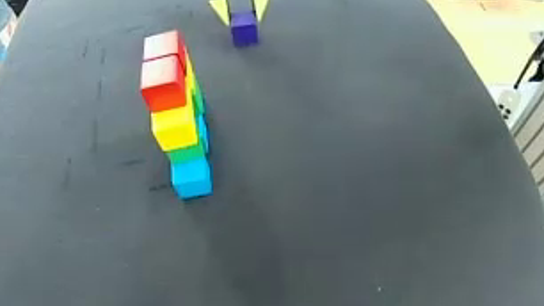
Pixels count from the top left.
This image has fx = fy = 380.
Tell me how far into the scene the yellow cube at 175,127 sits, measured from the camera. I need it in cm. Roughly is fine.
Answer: around 28 centimeters
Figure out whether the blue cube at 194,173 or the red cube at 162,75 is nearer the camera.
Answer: the red cube
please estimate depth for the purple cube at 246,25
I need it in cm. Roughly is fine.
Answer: around 41 centimeters
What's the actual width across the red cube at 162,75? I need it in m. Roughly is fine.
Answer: around 0.03 meters
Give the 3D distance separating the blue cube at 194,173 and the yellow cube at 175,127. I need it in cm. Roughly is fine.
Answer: around 6 centimeters
